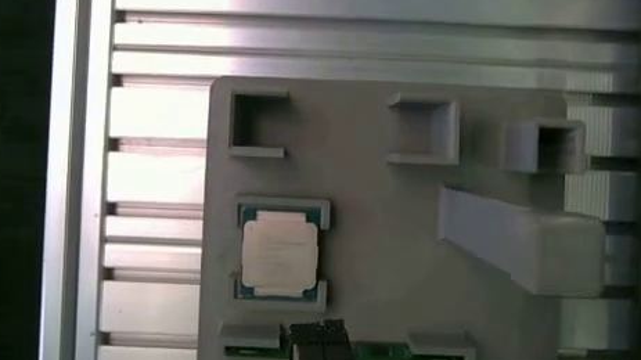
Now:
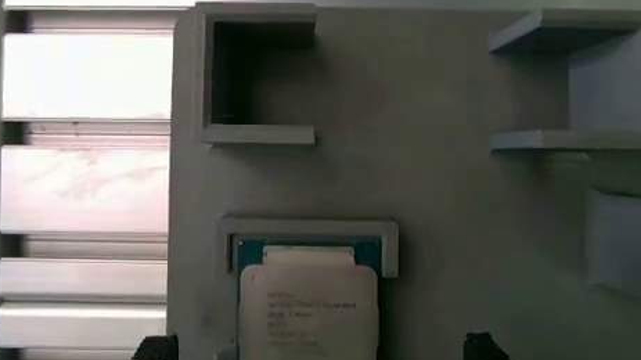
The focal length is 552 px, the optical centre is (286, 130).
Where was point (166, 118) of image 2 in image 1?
[202, 139]
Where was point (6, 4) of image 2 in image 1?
[112, 70]
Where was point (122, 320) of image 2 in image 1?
[174, 252]
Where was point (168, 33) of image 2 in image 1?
[205, 89]
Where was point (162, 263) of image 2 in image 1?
[199, 220]
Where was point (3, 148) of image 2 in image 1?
[109, 154]
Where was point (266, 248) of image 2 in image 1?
[258, 212]
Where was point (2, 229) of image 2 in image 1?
[107, 199]
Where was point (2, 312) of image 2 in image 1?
[106, 247]
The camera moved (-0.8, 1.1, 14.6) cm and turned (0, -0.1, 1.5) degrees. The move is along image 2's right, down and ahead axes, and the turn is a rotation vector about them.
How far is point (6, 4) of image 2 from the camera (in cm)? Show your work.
Match in image 1: (112, 70)
Lens distortion: small
Corrected for the turn = (112, 70) rotated by (0, 0.1, -1.5) degrees = (112, 75)
Disparity in x = 112 - 6 = 106 px
Pixels from centre = 112 - 286 = -174 px
Depth = (focal length * move right - pixels from centre * move ahead) / disparity = (552 * (-0.8) - (-174) * 14.6) / 106 = (-441.6 - (-2540.4)) / 106 = 2098.8 / 106 = 19.8 cm
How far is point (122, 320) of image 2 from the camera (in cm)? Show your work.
Match in image 1: (174, 252)
Lens distortion: small
Corrected for the turn = (174, 252) rotated by (0, 0.1, -1.5) degrees = (178, 255)
Disparity in y = 255 - 320 = -65 px
Pixels from centre = 255 - 130 = 125 px
Depth = (focal length * move down - pixels from centre * move ahead) / disparity = (552 * 1.1 - 125 * 14.6) / (-65) = (607.2 - 1825) / (-65) = -1217.8 / (-65) = 18.7 cm
